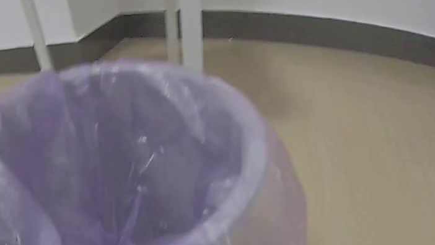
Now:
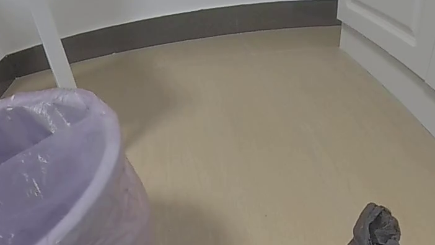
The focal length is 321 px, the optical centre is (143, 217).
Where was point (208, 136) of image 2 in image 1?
[318, 155]
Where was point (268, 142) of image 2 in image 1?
[378, 180]
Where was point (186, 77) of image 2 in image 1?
[304, 85]
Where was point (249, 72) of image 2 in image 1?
[369, 99]
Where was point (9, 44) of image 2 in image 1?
[125, 3]
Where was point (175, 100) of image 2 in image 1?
[288, 105]
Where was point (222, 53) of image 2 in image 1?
[344, 69]
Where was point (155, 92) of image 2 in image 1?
[269, 91]
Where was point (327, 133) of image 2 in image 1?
out of view
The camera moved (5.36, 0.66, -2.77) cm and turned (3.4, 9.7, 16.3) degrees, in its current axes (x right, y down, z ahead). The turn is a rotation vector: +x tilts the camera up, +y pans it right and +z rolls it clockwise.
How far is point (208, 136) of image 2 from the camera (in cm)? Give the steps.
Match in image 1: (318, 155)
Lens distortion: too large to triangulate
Depth ≈ 58.9 cm
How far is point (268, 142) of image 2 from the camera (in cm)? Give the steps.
Match in image 1: (378, 180)
Lens distortion: too large to triangulate
Depth ≈ 54.4 cm
